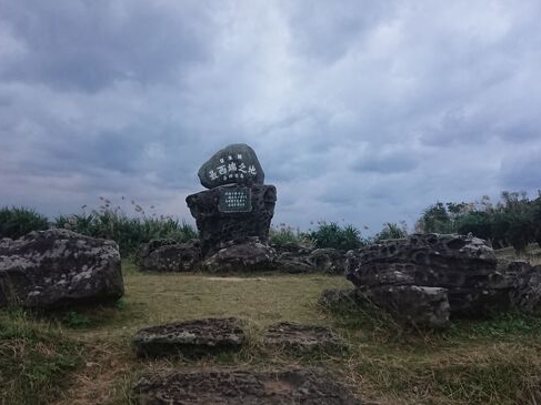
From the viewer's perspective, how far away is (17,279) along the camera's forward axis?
17.2 feet

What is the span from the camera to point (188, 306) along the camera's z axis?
5.94 m

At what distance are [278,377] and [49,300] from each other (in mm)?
2550

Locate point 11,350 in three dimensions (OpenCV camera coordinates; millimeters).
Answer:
(-2019, 1153, 4132)

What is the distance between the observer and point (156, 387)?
371cm

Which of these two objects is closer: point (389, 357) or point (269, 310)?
point (389, 357)

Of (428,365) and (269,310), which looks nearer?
(428,365)

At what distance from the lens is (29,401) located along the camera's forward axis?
370cm

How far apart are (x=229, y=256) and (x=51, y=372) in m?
6.47

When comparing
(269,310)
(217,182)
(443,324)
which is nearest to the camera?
(443,324)

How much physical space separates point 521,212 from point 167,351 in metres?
12.3

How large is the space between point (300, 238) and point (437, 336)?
1056 centimetres

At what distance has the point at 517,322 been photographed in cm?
500

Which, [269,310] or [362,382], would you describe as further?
[269,310]

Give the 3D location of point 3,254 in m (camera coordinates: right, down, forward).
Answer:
(-2.78, 0.55, 5.53)

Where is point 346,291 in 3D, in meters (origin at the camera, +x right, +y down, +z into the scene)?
(0.82, 0.97, 5.82)

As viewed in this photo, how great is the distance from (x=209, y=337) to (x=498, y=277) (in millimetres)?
2844

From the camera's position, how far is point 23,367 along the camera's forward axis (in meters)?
3.94

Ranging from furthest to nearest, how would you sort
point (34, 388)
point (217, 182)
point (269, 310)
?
1. point (217, 182)
2. point (269, 310)
3. point (34, 388)

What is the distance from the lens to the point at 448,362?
13.7 ft

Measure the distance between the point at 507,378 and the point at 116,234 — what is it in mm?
11797

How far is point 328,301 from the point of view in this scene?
19.0ft

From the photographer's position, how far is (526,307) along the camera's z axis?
5.26 metres
